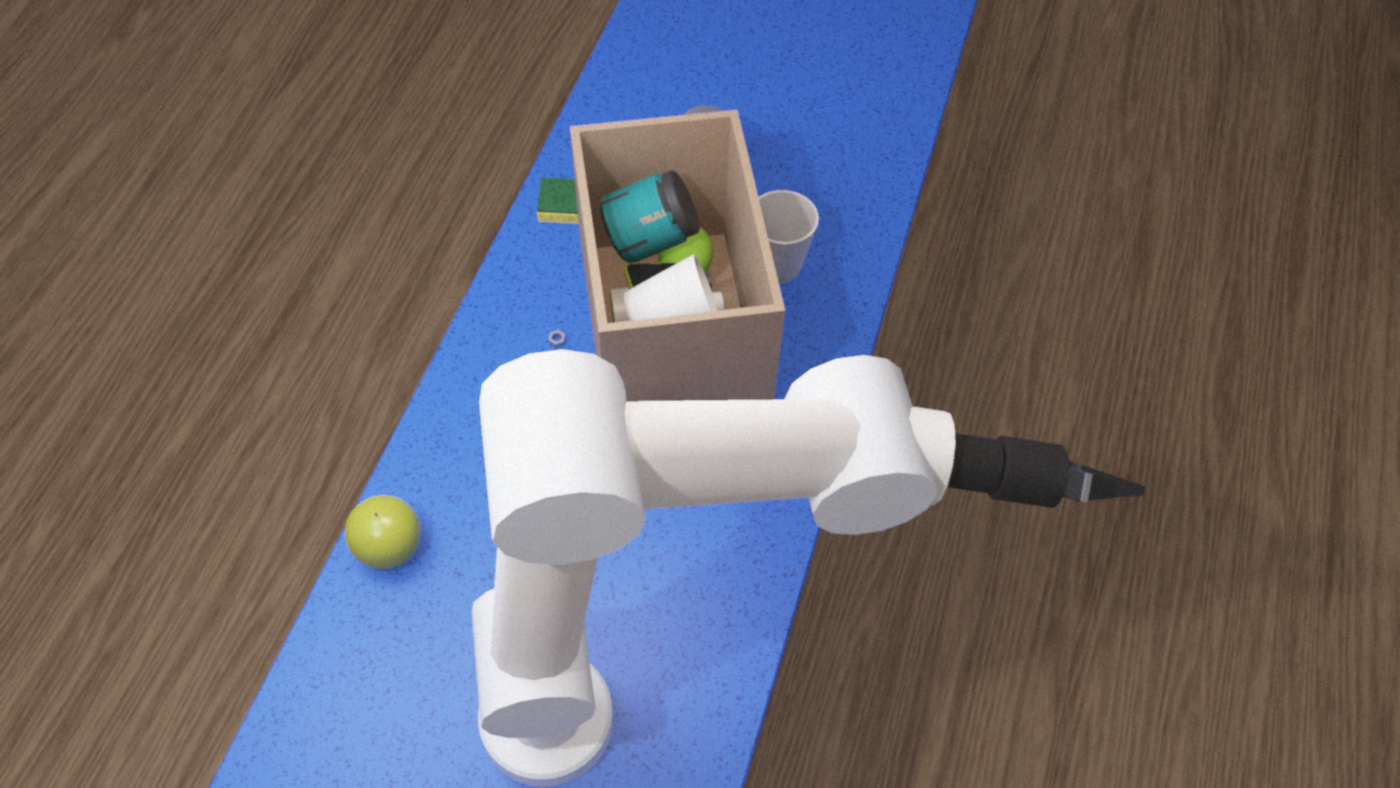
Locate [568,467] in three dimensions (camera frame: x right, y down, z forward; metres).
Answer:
(-0.086, 0.048, 0.854)

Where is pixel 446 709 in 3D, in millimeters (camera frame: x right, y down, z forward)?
(-268, 333, 1371)

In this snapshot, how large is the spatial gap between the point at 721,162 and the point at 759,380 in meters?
0.295

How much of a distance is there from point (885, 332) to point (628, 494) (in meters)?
1.703

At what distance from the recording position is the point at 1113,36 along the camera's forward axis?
9.762 ft

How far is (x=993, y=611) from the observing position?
7.219 feet

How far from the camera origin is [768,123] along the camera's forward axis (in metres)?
1.840

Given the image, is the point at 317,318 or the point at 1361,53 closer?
the point at 317,318

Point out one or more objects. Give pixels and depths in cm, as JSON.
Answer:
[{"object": "jar", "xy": [649, 216], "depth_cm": 153.1}]

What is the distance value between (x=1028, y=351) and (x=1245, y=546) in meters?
0.524

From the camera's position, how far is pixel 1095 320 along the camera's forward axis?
253.6 cm

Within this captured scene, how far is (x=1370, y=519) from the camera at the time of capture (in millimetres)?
2309

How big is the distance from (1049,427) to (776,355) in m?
1.101

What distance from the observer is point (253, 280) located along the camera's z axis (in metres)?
2.551

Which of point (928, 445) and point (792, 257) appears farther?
point (792, 257)

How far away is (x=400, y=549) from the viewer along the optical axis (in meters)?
1.412

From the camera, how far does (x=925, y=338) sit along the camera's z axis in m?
2.505

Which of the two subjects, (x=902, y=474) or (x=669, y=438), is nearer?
(x=669, y=438)
